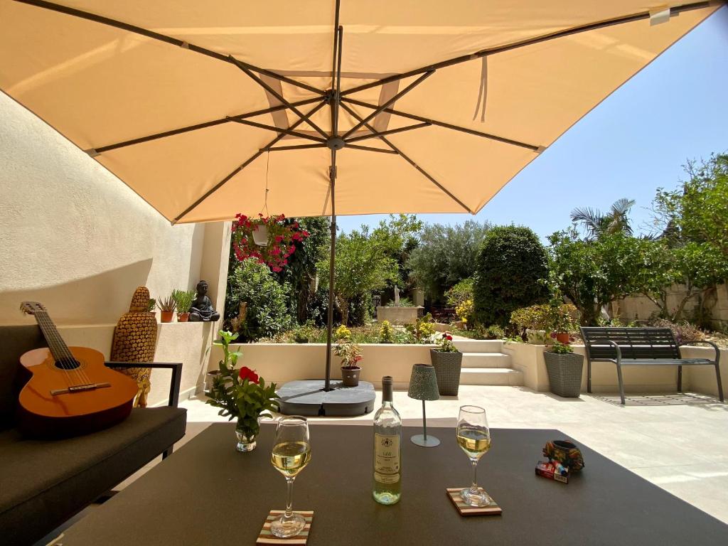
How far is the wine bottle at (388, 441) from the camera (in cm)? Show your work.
Opposite edges: (387, 376), (386, 505)
Real size ~ 36.3 cm
Size in the image = sqrt((387 - 386)**2 + (505 - 376)**2) = 129 px
Focal length ~ 310 px
Depth = focal length * real size / size in the image = 310 * 36.3 / 129 = 87.2 cm
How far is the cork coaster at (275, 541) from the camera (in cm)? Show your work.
Opposite edges: (261, 528), (311, 528)
Real size ~ 11.9 cm
Size in the image = 311 - 261 = 50 px
Depth = focal length * real size / size in the image = 310 * 11.9 / 50 = 73.8 cm
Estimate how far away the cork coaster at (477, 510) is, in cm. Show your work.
Opposite edges: (446, 489), (501, 513)
Real size ~ 16.5 cm
Size in the image = sqrt((501 - 446)**2 + (513 - 489)**2) = 60 px
Depth = focal length * real size / size in the image = 310 * 16.5 / 60 = 85.2 cm
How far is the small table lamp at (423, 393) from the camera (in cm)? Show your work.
Opposite edges: (423, 363), (424, 447)
Real size ~ 38.7 cm
Size in the image = sqrt((424 - 423)**2 + (447 - 363)**2) = 84 px
Depth = focal length * real size / size in the image = 310 * 38.7 / 84 = 142.8 cm
